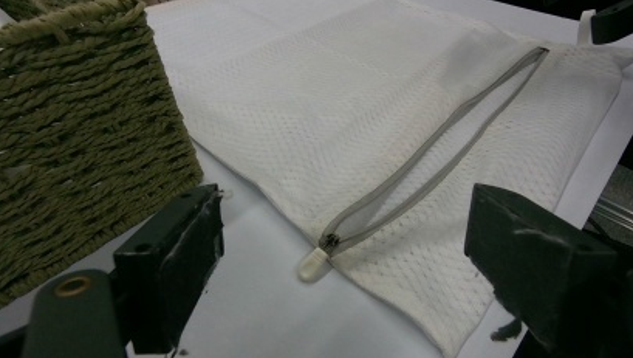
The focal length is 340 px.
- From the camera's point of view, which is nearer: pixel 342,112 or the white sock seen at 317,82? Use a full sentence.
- I don't see the white sock anywhere in the frame.
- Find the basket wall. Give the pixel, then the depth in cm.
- 75,141, 15.8 centimetres
